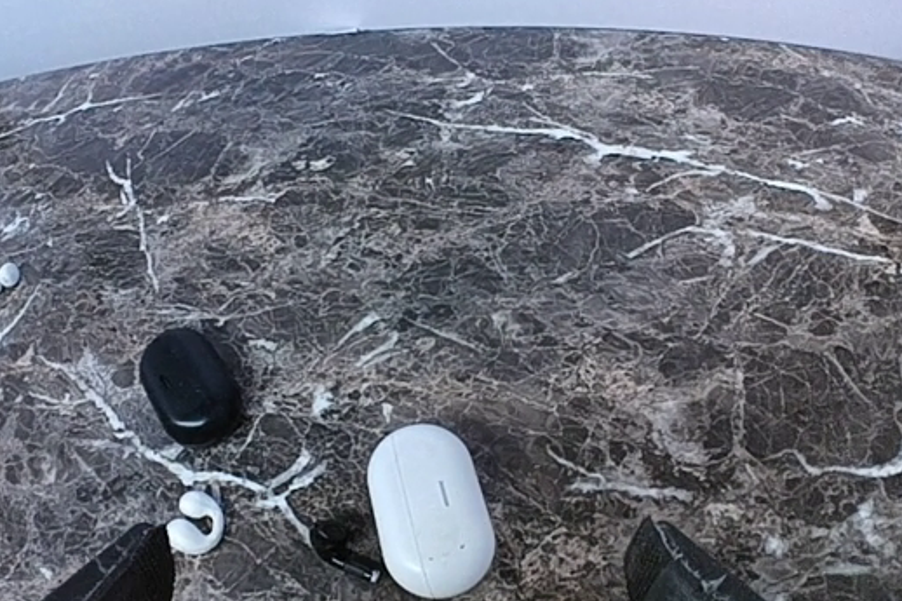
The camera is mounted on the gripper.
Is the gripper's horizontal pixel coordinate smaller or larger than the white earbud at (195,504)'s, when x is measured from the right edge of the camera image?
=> smaller
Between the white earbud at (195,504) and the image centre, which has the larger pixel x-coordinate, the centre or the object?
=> the centre
